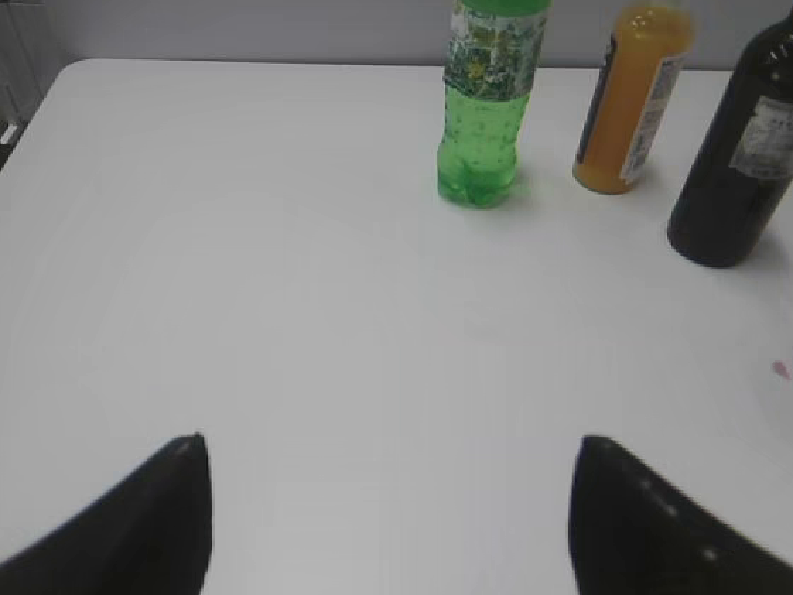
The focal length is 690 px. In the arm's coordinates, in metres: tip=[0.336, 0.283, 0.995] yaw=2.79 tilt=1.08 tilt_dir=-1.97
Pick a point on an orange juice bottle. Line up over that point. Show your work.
Orange juice bottle: pixel (650, 41)
Where the gripper would land: below the picture
Gap right in the picture ≈ 0.169 m
Gap up in the picture ≈ 0.345 m
Picture right, in the arm's axes = (cos(yaw), sin(yaw)) = (cos(2.79), sin(2.79)) = (-0.939, 0.344)
Picture up, in the arm's axes = (-sin(yaw), cos(yaw)) = (-0.344, -0.939)
Move = gap right · picture right + gap up · picture up = 0.169 · (-0.939, 0.344) + 0.345 · (-0.344, -0.939) = (-0.277, -0.266) m
New position = tip + move = (0.336, 0.283) + (-0.277, -0.266) = (0.059, 0.017) m
Length of the move = √((-0.277)² + (-0.266)²) = 0.384 m
Already lined up (within 0.02 m)? 0.384 ≥ 0.02, so no
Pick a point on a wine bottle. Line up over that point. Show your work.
Wine bottle: pixel (771, 118)
Where the gripper would land: below the picture
Gap right in the picture ≈ 0.215 m
Gap up in the picture ≈ 0.270 m
Picture right, in the arm's axes = (cos(yaw), sin(yaw)) = (cos(2.79), sin(2.79)) = (-0.939, 0.344)
Picture up, in the arm's axes = (-sin(yaw), cos(yaw)) = (-0.344, -0.939)
Move = gap right · picture right + gap up · picture up = 0.215 · (-0.939, 0.344) + 0.270 · (-0.344, -0.939) = (-0.295, -0.180) m
New position = tip + move = (0.336, 0.283) + (-0.295, -0.180) = (0.041, 0.103) m
Length of the move = √((-0.295)² + (-0.180)²) = 0.346 m
Already lined up (within 0.02 m)? 0.346 ≥ 0.02, so no
